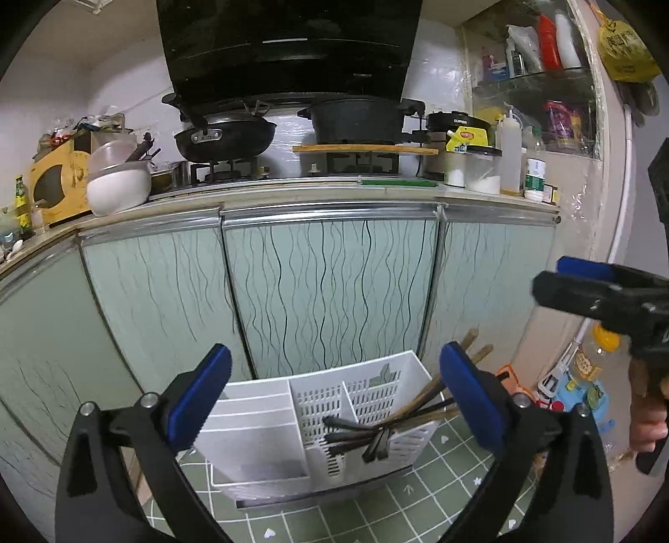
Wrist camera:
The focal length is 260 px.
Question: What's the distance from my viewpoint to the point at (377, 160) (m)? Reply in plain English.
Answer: Maybe 0.753 m.

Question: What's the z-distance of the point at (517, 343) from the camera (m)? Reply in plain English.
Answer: The point at (517, 343) sits about 0.717 m away.

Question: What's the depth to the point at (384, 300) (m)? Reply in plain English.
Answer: 0.581 m from the camera.

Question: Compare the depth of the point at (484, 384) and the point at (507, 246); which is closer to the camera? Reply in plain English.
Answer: The point at (484, 384) is nearer.

